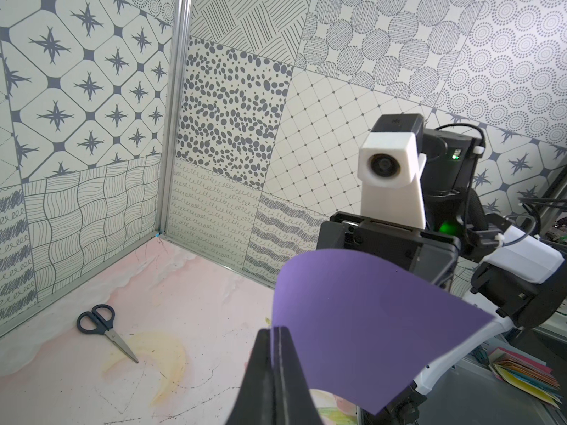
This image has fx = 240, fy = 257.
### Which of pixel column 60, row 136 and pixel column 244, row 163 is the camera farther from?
pixel column 244, row 163

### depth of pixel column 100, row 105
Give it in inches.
20.3

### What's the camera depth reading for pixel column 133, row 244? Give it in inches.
30.4

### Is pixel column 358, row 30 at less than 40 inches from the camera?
yes

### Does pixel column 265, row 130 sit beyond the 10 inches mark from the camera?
yes

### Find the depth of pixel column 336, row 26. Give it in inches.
22.8

